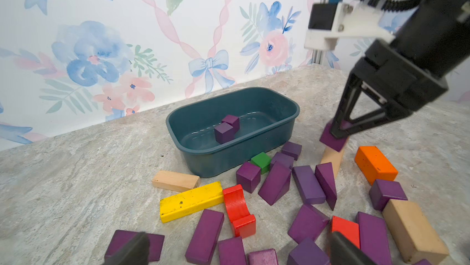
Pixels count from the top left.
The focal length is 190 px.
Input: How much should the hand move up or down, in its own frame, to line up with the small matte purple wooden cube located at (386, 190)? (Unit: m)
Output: It's 0.087 m down in the gripper's frame.
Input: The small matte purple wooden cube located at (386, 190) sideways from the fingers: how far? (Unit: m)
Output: 0.194 m to the right or so.
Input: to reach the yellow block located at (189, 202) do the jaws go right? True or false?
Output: false
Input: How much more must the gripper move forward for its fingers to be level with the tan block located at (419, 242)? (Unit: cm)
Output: Roughly 6.2 cm ahead of the tips.
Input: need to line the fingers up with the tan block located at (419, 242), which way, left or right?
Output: Right, no doubt.
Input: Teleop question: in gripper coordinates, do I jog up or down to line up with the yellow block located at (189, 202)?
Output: Shift down.
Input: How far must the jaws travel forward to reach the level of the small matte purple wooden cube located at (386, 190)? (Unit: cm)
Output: 12.4 cm forward.
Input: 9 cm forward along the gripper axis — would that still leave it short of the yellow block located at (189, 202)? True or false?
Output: true
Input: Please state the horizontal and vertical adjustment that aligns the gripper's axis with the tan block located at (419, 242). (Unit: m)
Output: Move the gripper 0.187 m to the right and 0.095 m down.
